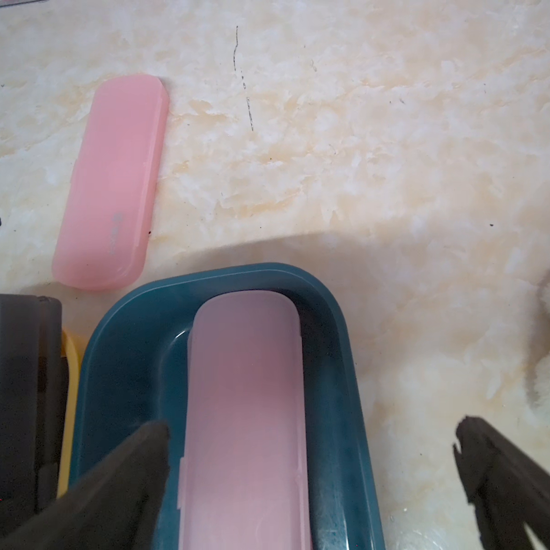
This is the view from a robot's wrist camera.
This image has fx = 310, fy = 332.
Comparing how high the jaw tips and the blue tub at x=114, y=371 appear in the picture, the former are lower.
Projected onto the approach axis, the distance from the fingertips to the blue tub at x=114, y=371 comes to 9.7 centimeters.
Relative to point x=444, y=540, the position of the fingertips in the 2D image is higher.
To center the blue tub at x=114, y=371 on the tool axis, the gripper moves 13.8 centimeters to the left and 6.3 centimeters down.
